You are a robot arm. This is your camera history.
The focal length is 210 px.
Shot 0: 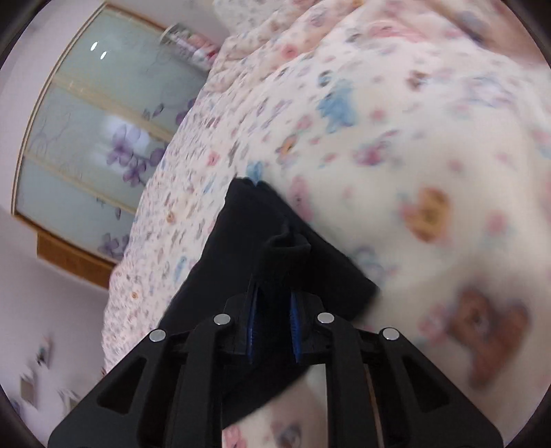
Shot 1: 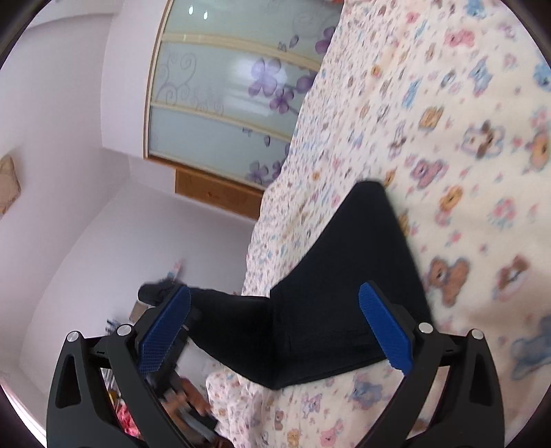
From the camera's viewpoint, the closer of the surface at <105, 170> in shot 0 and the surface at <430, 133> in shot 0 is the surface at <430, 133> in shot 0.
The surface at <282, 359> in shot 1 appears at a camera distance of 306 millimeters.
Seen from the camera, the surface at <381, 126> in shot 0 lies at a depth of 100 millimeters.
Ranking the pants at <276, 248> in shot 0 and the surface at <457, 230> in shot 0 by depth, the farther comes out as the pants at <276, 248> in shot 0.
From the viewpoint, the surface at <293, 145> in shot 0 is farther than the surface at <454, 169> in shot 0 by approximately 93 millimeters.
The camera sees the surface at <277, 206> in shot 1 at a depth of 1021 millimeters.
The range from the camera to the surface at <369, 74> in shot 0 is 109 millimeters.
